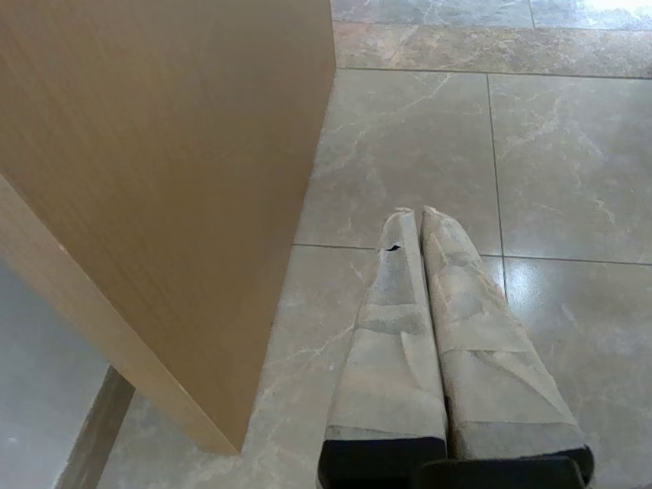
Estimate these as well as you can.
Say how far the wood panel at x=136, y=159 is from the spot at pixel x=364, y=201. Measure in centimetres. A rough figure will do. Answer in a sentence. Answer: My estimate is 65 centimeters.
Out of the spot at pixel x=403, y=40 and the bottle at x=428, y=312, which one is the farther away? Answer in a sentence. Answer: I can't tell, because I don't see any bottle.
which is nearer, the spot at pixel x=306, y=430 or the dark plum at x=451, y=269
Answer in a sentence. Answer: I don't see the dark plum anywhere in the frame.
